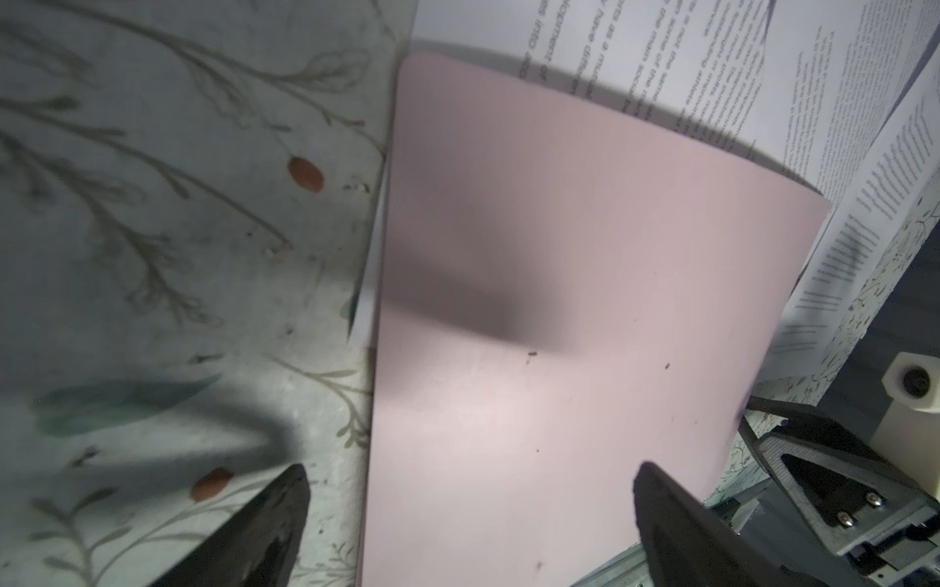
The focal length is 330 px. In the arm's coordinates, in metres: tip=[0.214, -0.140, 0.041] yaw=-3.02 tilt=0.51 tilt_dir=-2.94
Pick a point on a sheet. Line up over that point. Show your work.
Sheet: pixel (589, 276)
Where the gripper would land: (426, 413)
Gap right in the image: about 0.064 m
Gap up in the image: about 0.040 m
Image right, in the arm's axes = (cos(yaw), sin(yaw)) = (cos(-3.02), sin(-3.02)) = (-0.993, -0.121)
Image up, in the arm's axes = (-sin(yaw), cos(yaw)) = (0.121, -0.993)
Move = gap right * image right + gap up * image up = 0.064 * (-0.993, -0.121) + 0.040 * (0.121, -0.993) = (-0.059, -0.047) m
Target = tip + move = (0.214, -0.140) + (-0.059, -0.047) = (0.155, -0.187) m
Length of the move = sqrt((-0.059)^2 + (-0.047)^2) = 0.075 m
Already lined up (within 0.02 m)? 0.075 >= 0.02, so no
